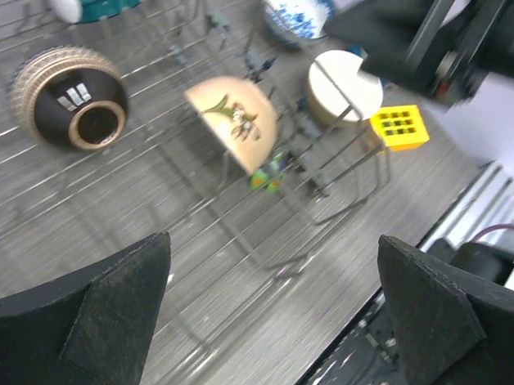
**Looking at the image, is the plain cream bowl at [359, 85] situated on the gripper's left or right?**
Right.

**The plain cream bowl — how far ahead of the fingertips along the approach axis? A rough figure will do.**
39 centimetres.

